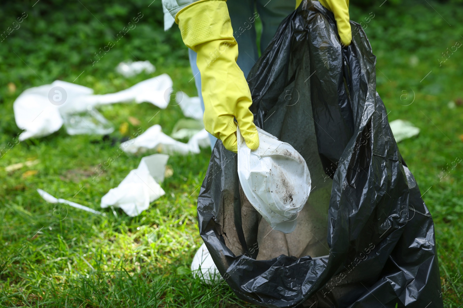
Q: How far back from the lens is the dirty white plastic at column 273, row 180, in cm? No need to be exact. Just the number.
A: 78
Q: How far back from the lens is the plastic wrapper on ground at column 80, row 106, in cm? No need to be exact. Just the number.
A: 145
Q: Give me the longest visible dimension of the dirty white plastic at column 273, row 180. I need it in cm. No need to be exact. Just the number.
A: 16
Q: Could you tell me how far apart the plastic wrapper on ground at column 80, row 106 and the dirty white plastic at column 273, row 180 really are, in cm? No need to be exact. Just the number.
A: 85
